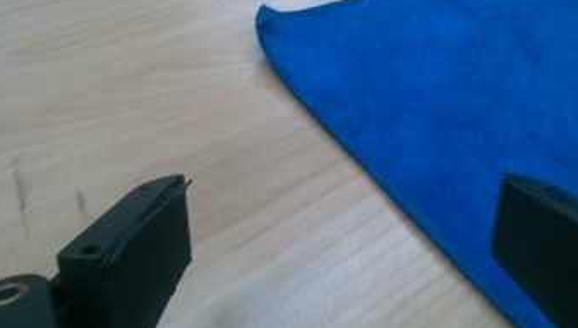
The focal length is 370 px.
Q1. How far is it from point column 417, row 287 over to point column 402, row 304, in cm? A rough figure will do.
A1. About 1 centimetre, straight-line.

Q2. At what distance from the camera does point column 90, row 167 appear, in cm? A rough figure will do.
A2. 17 centimetres from the camera.

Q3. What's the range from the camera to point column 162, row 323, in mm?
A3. It's roughly 128 millimetres from the lens.

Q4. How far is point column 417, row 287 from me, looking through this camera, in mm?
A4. Point column 417, row 287 sits about 138 millimetres away.

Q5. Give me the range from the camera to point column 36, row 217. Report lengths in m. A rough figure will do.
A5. About 0.15 metres from the camera.

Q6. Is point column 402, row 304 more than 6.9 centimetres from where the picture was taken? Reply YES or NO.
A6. YES

